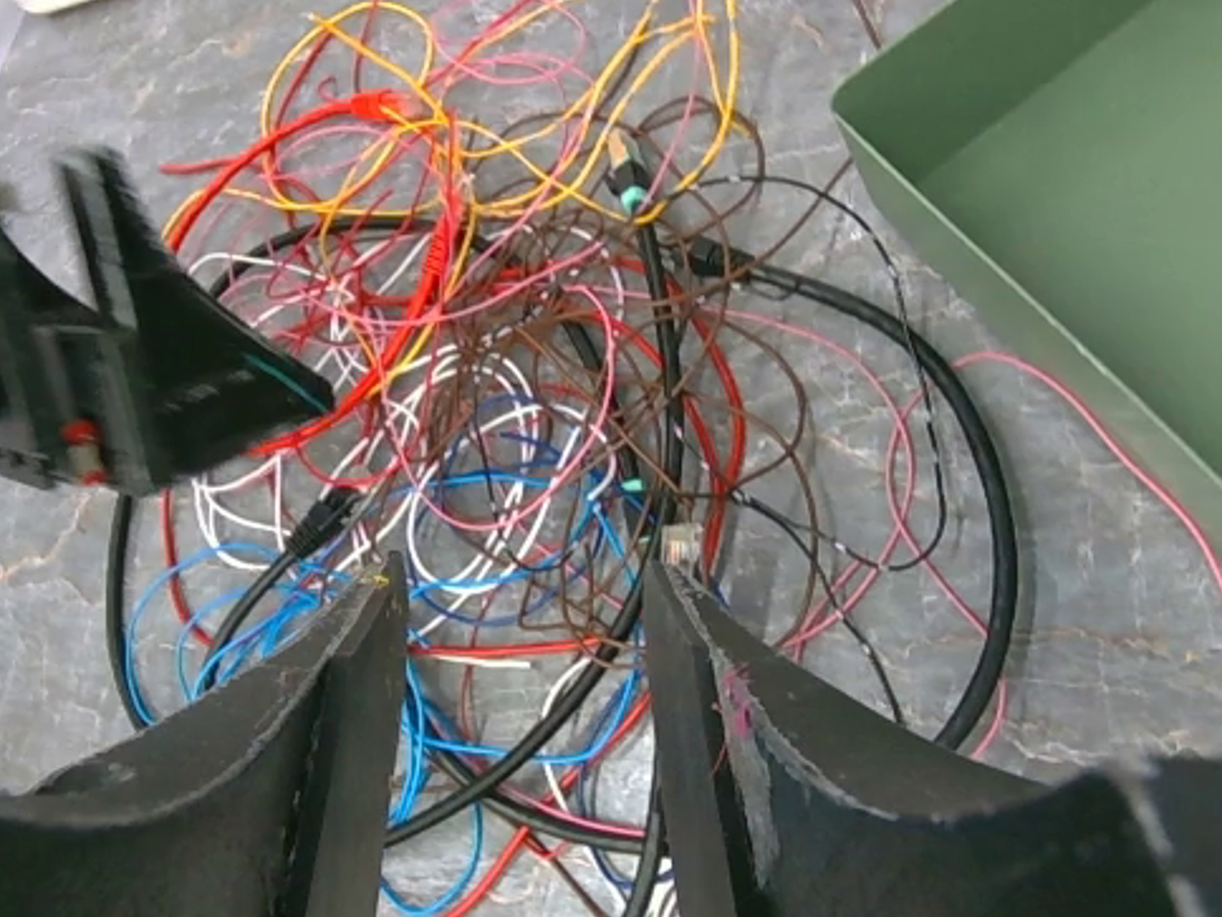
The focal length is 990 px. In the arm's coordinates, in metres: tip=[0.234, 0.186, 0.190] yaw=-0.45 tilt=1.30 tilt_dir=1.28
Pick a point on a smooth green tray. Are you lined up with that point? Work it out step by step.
Smooth green tray: at (1112, 155)
Going straight down, the gripper lands at: (823, 716)
Offset right in the image ~ 0.108 m
Offset up in the image ~ 0.159 m
Image right, in the arm's axes = (cos(yaw), sin(yaw)) = (cos(-0.45), sin(-0.45)) = (0.900, -0.435)
Image up, in the arm's axes = (-sin(yaw), cos(yaw)) = (0.435, 0.900)
Move = offset right * image right + offset up * image up = 0.108 * (0.900, -0.435) + 0.159 * (0.435, 0.900) = (0.166, 0.096) m
New position = tip + move = (0.234, 0.186) + (0.166, 0.096) = (0.400, 0.282) m
Distance to move = sqrt(0.166**2 + 0.096**2) = 0.192 m
Lined up (within 0.02 m)? 0.192 >= 0.02, so no
